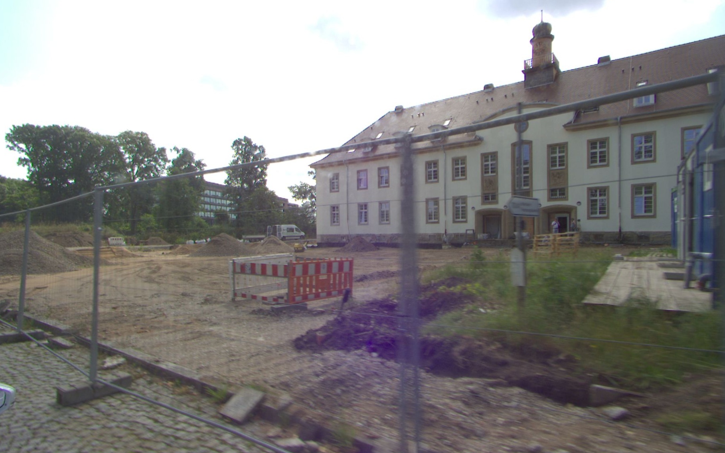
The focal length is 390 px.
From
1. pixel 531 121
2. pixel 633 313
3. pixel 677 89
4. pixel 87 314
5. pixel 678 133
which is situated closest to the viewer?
pixel 677 89

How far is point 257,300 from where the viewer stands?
32.7 feet

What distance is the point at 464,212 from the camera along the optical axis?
3830 centimetres

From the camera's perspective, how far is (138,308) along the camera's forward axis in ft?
31.0

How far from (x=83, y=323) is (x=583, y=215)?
112ft

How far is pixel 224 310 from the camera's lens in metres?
8.92

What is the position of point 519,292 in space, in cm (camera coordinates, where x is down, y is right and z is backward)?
(106, 259, -646)

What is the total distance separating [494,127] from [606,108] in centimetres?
42

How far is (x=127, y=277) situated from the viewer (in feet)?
59.0

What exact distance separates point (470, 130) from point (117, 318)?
29.3 ft

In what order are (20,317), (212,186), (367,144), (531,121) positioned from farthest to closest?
(20,317), (212,186), (367,144), (531,121)

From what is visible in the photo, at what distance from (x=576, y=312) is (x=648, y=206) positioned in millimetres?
30975

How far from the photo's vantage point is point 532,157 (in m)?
34.4

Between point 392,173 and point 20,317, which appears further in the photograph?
point 392,173

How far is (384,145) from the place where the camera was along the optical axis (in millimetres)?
2107

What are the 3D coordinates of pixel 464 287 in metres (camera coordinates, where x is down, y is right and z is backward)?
(1.15, 1.97, -7.59)

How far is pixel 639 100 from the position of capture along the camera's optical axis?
1.46 m

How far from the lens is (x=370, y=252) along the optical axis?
32.8m

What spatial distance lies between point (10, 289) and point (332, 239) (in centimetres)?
3549

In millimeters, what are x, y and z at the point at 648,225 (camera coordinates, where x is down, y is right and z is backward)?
(-47, 21516, -29510)

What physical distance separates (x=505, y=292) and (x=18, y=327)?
7880 millimetres

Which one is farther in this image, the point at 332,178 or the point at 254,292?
the point at 332,178

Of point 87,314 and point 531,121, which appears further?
point 87,314
